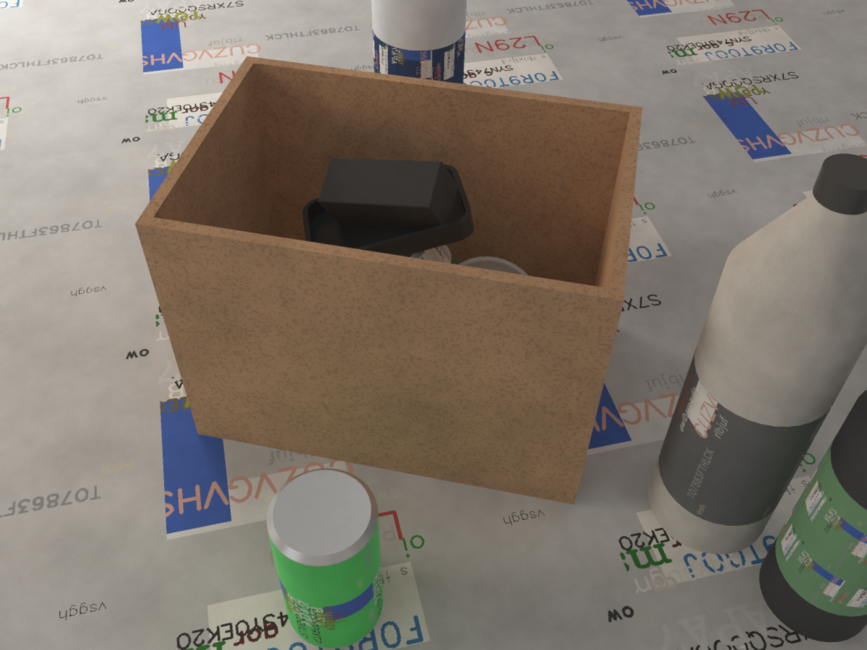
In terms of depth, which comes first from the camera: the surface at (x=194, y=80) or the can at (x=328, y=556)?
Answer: the can at (x=328, y=556)
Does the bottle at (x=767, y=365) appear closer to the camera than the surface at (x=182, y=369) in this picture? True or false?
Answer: true
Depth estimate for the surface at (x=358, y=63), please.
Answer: 1093 mm
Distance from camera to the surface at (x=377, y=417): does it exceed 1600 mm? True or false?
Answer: false
